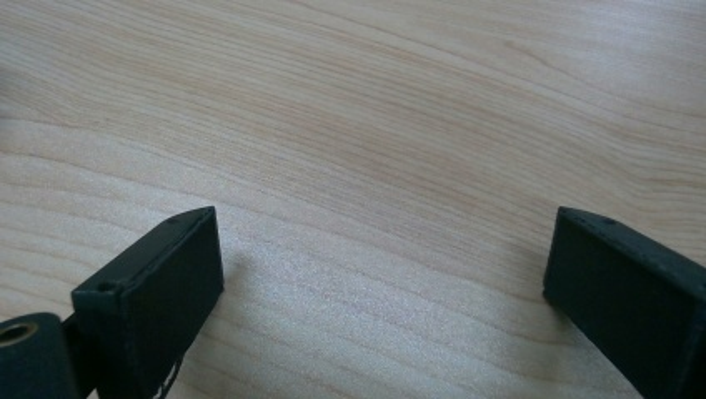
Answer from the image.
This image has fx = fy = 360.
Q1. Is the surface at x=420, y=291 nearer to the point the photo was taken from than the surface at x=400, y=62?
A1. Yes.

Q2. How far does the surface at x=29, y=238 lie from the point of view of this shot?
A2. 4.1 inches.

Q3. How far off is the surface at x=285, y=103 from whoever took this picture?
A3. 5.0 inches.

